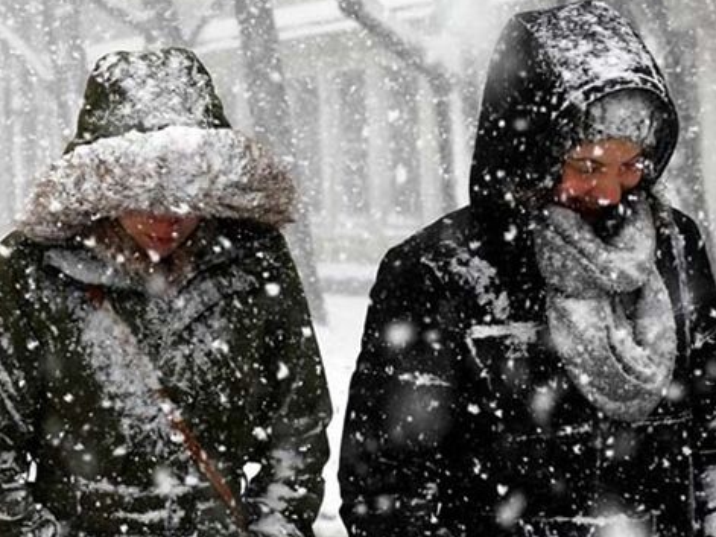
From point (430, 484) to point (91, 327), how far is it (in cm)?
79

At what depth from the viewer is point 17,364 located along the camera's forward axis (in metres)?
2.84

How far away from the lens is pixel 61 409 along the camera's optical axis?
287cm

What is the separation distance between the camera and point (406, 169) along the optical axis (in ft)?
69.7

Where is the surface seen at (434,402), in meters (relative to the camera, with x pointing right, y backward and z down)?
(0.14, -2.55, 0.24)

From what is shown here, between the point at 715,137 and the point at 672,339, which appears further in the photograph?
the point at 715,137

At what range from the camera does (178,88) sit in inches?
116

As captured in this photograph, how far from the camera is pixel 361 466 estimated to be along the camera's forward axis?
8.45 ft

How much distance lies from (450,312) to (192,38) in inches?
598

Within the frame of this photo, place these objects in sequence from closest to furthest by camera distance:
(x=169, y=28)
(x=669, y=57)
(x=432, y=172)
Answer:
(x=669, y=57), (x=169, y=28), (x=432, y=172)

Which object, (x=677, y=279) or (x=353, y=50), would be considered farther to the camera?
(x=353, y=50)

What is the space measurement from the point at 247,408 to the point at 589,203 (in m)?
0.85

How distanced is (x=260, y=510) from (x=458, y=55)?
11095mm

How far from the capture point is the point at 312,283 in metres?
14.9

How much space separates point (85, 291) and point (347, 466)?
2.27 ft

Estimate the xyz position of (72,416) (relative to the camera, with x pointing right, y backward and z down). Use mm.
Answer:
(-580, -2857, 300)

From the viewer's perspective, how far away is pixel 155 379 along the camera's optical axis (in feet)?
9.36

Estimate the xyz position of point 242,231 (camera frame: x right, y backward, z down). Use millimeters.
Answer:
(-248, -3009, -78)

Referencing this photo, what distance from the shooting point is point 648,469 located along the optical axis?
2603mm

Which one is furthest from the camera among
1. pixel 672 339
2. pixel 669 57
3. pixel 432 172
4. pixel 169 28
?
pixel 432 172

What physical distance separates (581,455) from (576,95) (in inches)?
26.0

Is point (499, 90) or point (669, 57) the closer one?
point (499, 90)

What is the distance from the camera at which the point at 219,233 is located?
2979mm
